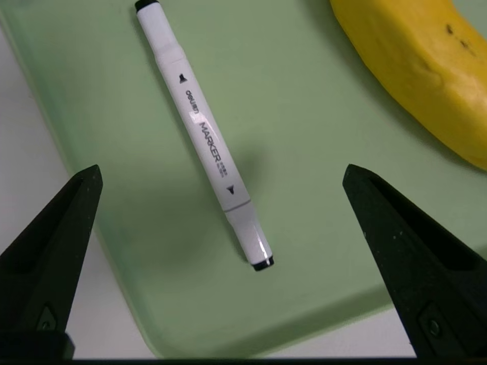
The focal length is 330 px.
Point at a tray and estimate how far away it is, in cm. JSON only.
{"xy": [310, 118], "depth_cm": 17.9}
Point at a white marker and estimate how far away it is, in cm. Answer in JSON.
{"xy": [233, 196], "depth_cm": 17.3}
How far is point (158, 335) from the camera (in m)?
0.194
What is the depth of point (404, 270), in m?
0.087
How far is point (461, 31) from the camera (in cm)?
13.7
